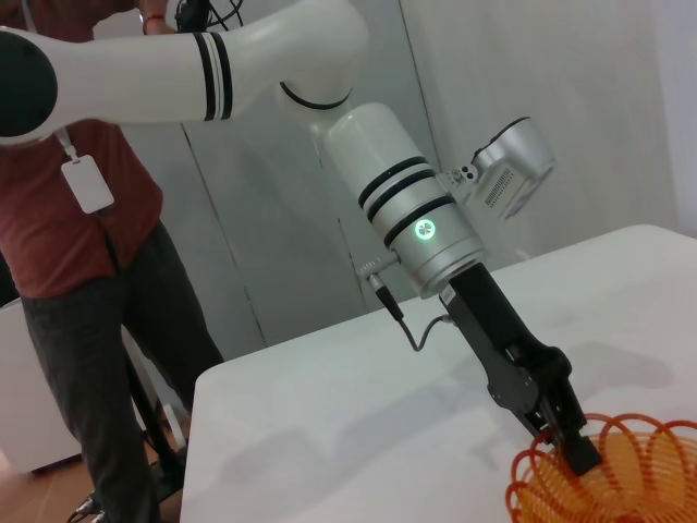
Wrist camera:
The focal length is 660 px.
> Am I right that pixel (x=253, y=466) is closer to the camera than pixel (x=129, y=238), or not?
Yes.
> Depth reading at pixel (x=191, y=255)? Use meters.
About 2.257 meters.
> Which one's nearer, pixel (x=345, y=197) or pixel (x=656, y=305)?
Pixel (x=656, y=305).
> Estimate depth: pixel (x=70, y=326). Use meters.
About 1.189 meters.
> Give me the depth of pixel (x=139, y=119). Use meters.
About 0.452 meters.
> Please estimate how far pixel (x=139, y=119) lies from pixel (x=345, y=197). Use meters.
About 1.749 meters.
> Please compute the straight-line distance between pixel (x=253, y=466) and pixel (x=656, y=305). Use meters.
About 0.430 meters.
